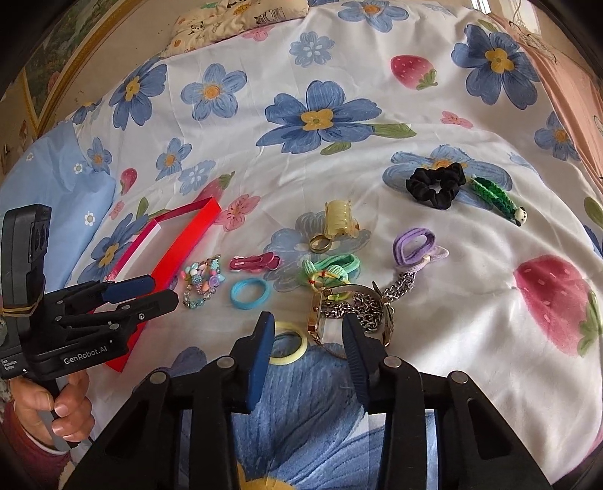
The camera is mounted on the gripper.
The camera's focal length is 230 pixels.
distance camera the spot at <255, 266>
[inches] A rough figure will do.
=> That's 9 inches.
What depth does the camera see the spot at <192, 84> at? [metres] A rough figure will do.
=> Somewhere near 0.43 metres.
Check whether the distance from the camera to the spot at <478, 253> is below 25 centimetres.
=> Yes
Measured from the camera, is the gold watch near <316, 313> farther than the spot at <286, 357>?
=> Yes
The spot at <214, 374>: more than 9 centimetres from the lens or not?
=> No
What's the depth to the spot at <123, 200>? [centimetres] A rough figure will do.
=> Maybe 58 centimetres.
